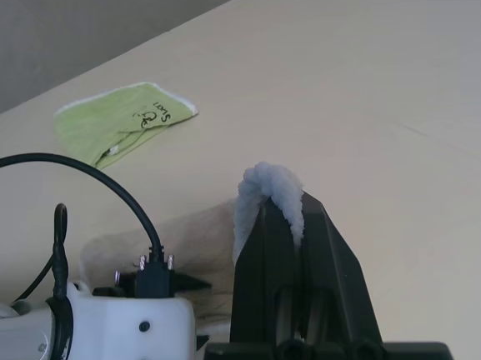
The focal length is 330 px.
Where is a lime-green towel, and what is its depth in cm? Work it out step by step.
Location: (98, 127)
Endpoints: (65, 148), (164, 90)
Apparent size = √((164 - 65)² + (148 - 90)²) = 115 px
Physical size ≈ 16.3 cm
Depth = focal length · physical size / apparent size = 330 · 16.3 / 115 = 46.8 cm
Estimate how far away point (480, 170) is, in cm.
35.3
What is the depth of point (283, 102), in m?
0.490
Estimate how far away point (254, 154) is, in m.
0.427
